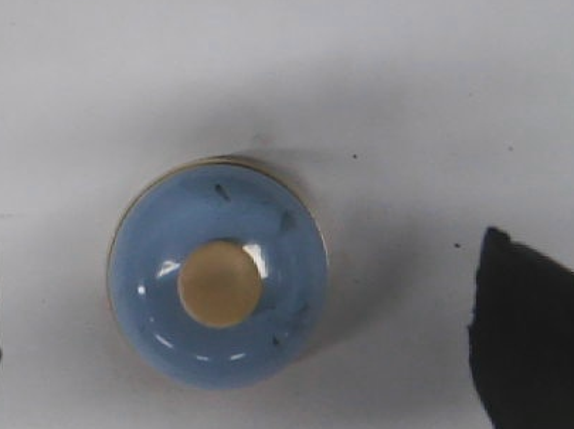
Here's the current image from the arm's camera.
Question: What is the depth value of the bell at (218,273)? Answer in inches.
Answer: 7

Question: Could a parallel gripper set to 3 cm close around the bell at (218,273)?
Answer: no

